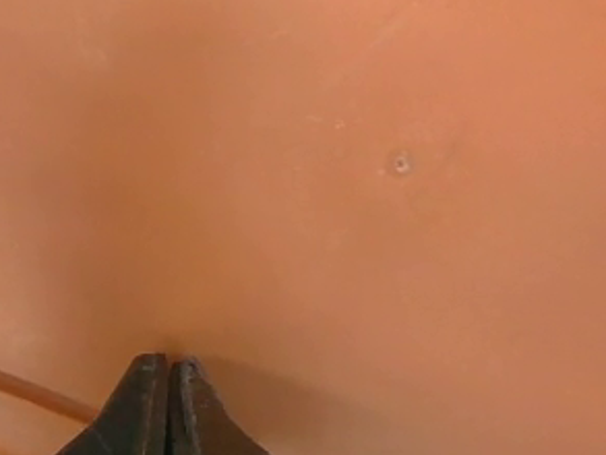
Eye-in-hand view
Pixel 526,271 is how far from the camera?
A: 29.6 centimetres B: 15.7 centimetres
B
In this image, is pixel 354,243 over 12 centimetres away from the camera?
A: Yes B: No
A
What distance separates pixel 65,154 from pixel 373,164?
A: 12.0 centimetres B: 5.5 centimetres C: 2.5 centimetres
B
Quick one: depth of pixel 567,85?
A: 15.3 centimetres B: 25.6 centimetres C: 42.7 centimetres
A
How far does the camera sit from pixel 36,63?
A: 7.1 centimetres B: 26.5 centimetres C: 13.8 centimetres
C
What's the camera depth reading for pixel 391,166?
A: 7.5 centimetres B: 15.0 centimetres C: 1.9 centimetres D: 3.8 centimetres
B
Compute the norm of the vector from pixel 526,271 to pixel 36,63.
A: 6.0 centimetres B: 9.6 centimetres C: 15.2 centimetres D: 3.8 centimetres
B
